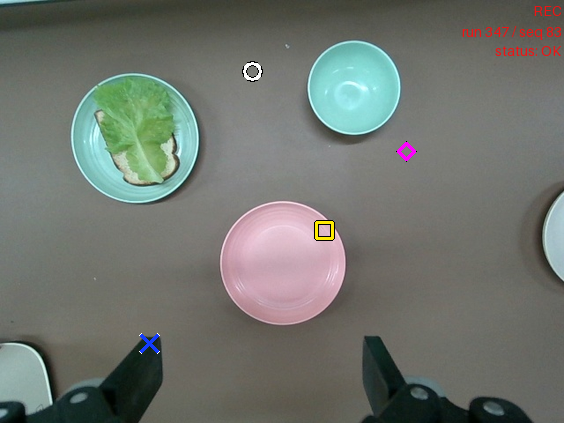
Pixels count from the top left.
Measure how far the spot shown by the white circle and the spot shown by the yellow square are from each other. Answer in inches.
approx. 10.9 inches
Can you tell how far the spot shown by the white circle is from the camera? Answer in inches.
approx. 21.2 inches
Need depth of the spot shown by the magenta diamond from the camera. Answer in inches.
approx. 21.5 inches
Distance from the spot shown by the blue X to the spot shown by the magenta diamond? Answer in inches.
approx. 19.7 inches
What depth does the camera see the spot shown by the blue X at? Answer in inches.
approx. 5.6 inches
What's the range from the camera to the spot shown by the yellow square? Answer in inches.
approx. 21.4 inches
